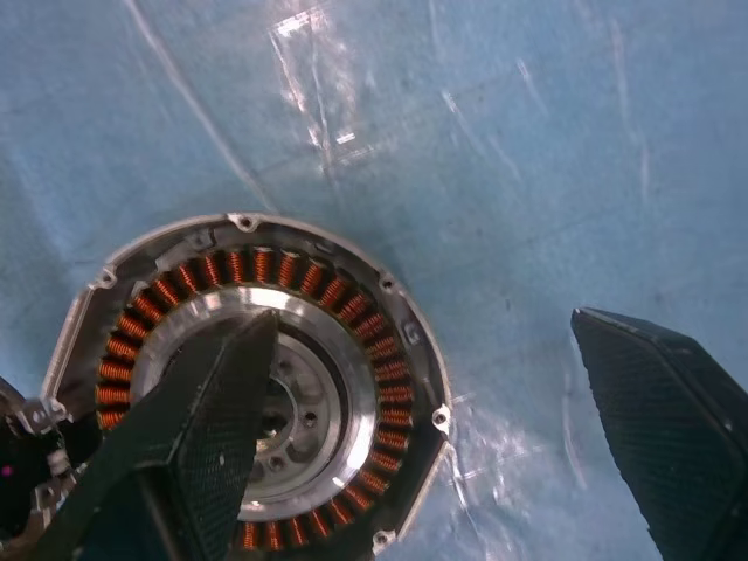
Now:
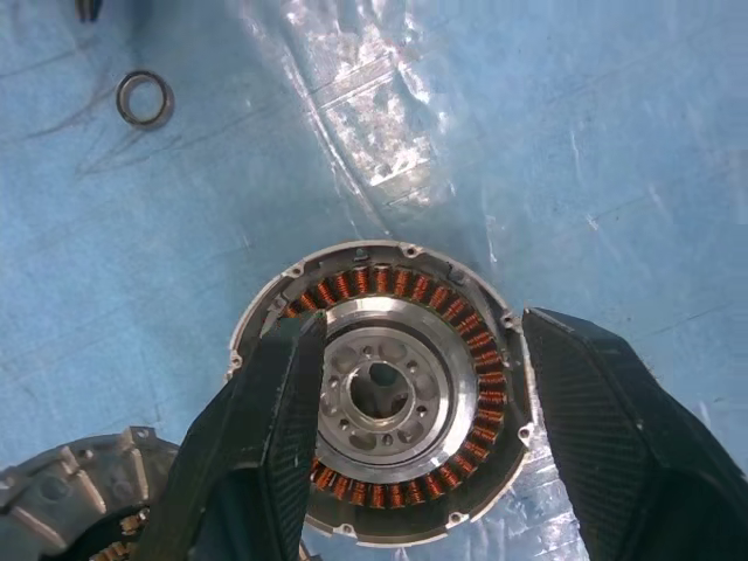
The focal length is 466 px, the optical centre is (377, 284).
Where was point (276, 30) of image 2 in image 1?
out of view
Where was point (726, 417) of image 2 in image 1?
hidden
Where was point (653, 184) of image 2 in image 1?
[524, 57]
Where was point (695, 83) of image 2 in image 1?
out of view
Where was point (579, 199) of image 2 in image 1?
[434, 71]
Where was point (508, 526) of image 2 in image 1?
hidden
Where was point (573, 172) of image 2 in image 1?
[428, 36]
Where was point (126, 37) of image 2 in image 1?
out of view
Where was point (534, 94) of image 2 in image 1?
out of view
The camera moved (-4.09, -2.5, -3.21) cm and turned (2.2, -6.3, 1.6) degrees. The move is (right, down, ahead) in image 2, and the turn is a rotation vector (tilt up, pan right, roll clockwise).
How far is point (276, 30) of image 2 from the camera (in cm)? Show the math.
Match in image 1: out of view, so can't triangulate
Depth: about 15.9 cm
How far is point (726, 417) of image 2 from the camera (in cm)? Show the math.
Match in image 1: hidden, so can't triangulate
Depth: about 16.3 cm
